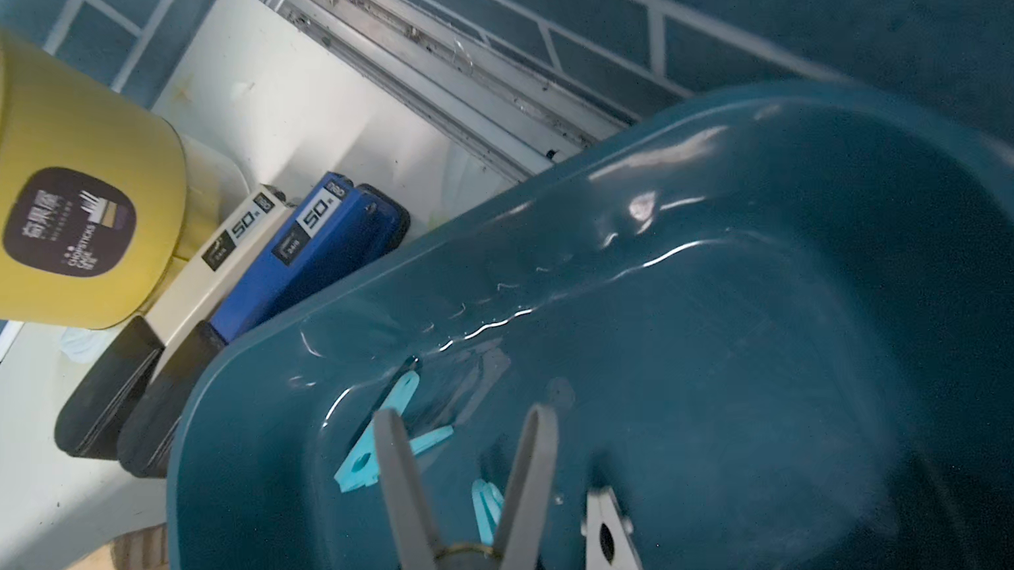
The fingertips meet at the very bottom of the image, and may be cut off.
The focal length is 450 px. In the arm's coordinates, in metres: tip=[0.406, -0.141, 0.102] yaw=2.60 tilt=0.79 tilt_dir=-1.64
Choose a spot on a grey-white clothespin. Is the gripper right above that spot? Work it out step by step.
Grey-white clothespin: at (463, 552)
Where the gripper would land: (461, 557)
Error right in the image ≈ 0.005 m
Error up in the image ≈ 0.004 m
Image right, in the arm's axes = (cos(yaw), sin(yaw)) = (cos(2.60), sin(2.60)) = (-0.857, 0.516)
Image up, in the arm's axes = (-sin(yaw), cos(yaw)) = (-0.516, -0.857)
Move = error right * image right + error up * image up = 0.005 * (-0.857, 0.516) + 0.004 * (-0.516, -0.857) = (-0.006, -0.001) m
Target = tip + move = (0.406, -0.141) + (-0.006, -0.001) = (0.400, -0.142) m
Distance to move = sqrt((-0.006)^2 + (-0.001)^2) = 0.006 m
Lined up (within 0.02 m)? 0.006 < 0.02, so yes
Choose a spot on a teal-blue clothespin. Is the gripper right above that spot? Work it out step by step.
Teal-blue clothespin: at (360, 470)
Where the gripper would land: (461, 557)
Error right in the image ≈ -0.082 m
Error up in the image ≈ 0.005 m
Image right, in the arm's axes = (cos(yaw), sin(yaw)) = (cos(2.60), sin(2.60)) = (-0.857, 0.516)
Image up, in the arm's axes = (-sin(yaw), cos(yaw)) = (-0.516, -0.857)
Move = error right * image right + error up * image up = -0.082 * (-0.857, 0.516) + 0.005 * (-0.516, -0.857) = (0.068, -0.047) m
Target = tip + move = (0.406, -0.141) + (0.068, -0.047) = (0.474, -0.188) m
Distance to move = sqrt(0.068^2 + (-0.047)^2) = 0.083 m
Lined up (within 0.02 m)? 0.083 >= 0.02, so no
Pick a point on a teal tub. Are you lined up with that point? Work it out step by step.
Teal tub: at (711, 223)
Where the gripper would land: (461, 557)
Error right in the image ≈ 0.061 m
Error up in the image ≈ 0.090 m
Image right, in the arm's axes = (cos(yaw), sin(yaw)) = (cos(2.60), sin(2.60)) = (-0.857, 0.516)
Image up, in the arm's axes = (-sin(yaw), cos(yaw)) = (-0.516, -0.857)
Move = error right * image right + error up * image up = 0.061 * (-0.857, 0.516) + 0.090 * (-0.516, -0.857) = (-0.099, -0.046) m
Target = tip + move = (0.406, -0.141) + (-0.099, -0.046) = (0.307, -0.187) m
Distance to move = sqrt((-0.099)^2 + (-0.046)^2) = 0.109 m
Lined up (within 0.02 m)? 0.109 >= 0.02, so no
